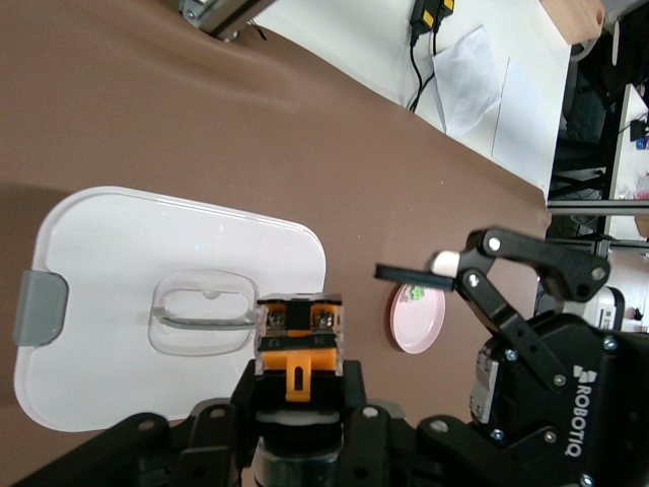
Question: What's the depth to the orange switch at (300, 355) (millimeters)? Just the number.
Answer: 130

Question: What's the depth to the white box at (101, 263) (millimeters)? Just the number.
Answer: 371

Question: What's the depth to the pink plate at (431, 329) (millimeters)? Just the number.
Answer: 957

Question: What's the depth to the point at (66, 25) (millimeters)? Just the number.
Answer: 463

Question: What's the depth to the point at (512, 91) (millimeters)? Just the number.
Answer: 1138

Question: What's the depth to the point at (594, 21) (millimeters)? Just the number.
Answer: 1252

